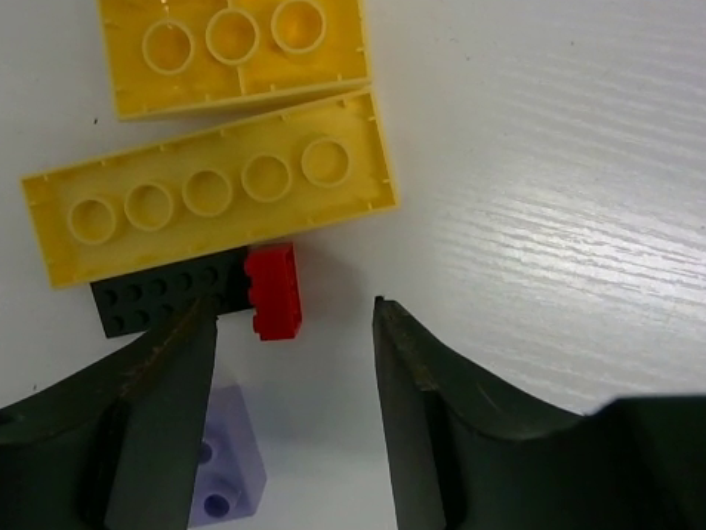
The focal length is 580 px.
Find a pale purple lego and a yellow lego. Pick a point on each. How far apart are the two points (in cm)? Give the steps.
Pale purple lego: pixel (231, 475), depth: about 15.6 cm
Yellow lego: pixel (264, 31), depth: about 13.9 cm
Difference in the image plane: about 11.4 cm
Depth difference = 15.6 - 13.9 = 1.7 cm
Total distance = sqrt(difference in the image plane^2 + depth difference^2) = sqrt(11.4^2 + 1.7^2) = 11.5 cm
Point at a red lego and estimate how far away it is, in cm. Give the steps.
Pixel: (271, 264)
Edges: (267, 245), (279, 339)
Size in the image = sqrt((279 - 267)^2 + (339 - 245)^2) = 95 px
Physical size: about 2.5 cm
Distance from the camera = focal length * physical size / size in the image = 580 * 2.5 / 95 = 15.3 cm
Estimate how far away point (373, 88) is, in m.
0.157
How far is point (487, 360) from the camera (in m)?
0.164
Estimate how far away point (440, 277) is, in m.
0.162
